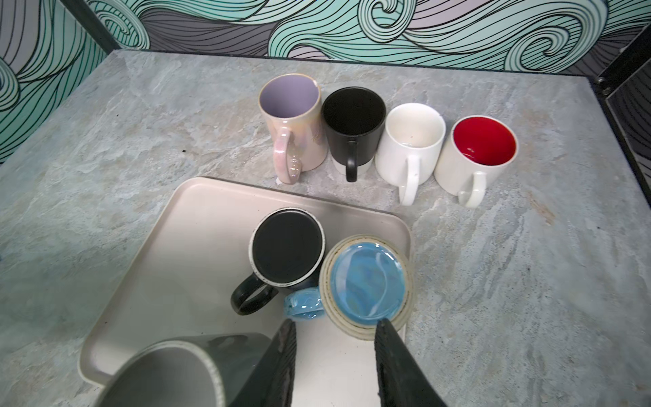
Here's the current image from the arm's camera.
axial distance tip to the black mug @ (353, 111) (mm) = 316
the black mug @ (353, 111) vertical offset from gripper line, gripper frame (mm; positive means up) = +46
the beige tray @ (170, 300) forward separation from the fingertips along the gripper's axis (mm) = 155
lateral correction for the beige tray (mm; use signs: + is right) = -219
the black mug @ (353, 111) lateral position vs fingertips (mm; use signs: + is right) = +32
